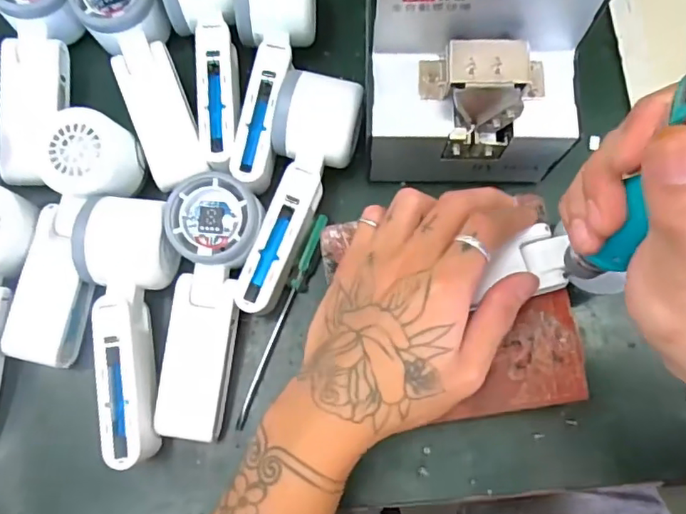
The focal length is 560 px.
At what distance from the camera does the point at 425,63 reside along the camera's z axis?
0.335 m

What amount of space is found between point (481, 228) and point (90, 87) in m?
0.319

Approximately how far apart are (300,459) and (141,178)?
22.6 cm

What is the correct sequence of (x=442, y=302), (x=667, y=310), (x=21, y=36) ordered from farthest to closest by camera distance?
(x=21, y=36) > (x=442, y=302) > (x=667, y=310)

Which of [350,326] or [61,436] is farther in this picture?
[61,436]

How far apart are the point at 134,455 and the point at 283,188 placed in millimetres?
185

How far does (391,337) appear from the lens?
28.3cm

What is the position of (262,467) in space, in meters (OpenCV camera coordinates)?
(-0.042, 0.109, 0.289)

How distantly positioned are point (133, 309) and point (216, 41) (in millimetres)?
191

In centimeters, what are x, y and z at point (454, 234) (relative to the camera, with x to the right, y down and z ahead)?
(6.0, -1.2, 30.0)

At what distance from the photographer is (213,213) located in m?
0.348

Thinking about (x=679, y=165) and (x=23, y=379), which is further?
(x=23, y=379)

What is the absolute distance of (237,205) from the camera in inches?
13.78

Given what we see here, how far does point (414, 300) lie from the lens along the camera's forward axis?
283mm

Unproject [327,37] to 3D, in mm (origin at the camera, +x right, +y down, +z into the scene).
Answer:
(-12, -166, 422)

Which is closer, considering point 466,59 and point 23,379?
point 466,59

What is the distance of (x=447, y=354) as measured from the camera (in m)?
0.281

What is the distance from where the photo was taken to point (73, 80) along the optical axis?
1.375 ft

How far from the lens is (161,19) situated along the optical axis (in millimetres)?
404

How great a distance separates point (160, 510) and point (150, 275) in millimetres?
153

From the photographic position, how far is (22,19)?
39.3 cm

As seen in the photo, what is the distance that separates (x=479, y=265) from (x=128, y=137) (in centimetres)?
25.1

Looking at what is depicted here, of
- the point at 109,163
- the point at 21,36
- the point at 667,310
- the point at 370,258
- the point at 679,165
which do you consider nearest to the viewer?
the point at 679,165
